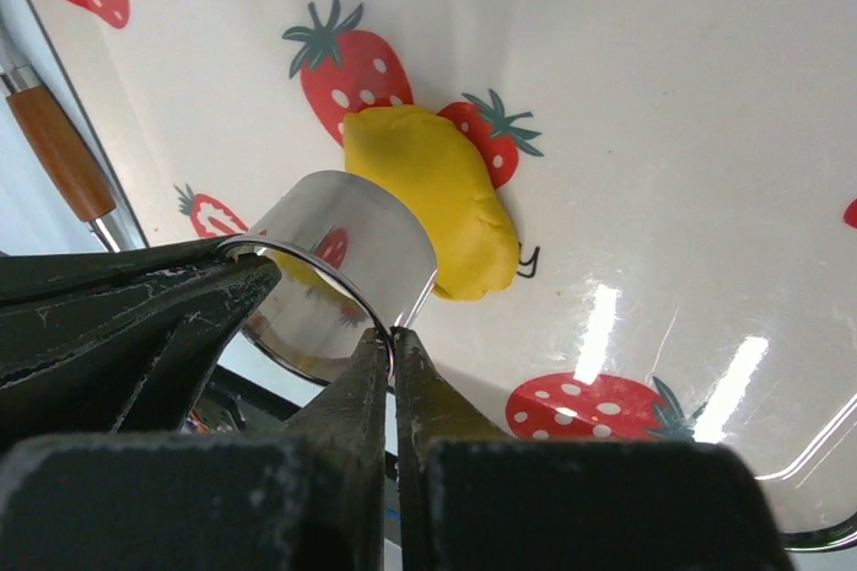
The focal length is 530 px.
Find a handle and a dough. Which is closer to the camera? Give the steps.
Handle: pixel (70, 165), depth ≈ 30.3 cm
Dough: pixel (410, 152), depth ≈ 17.7 cm
Depths: 17.7 < 30.3
Closer: dough
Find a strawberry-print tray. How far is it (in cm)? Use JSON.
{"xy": [682, 113], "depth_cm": 13.5}
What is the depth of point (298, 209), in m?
0.142
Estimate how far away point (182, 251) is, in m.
0.142
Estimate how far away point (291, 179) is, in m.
0.232
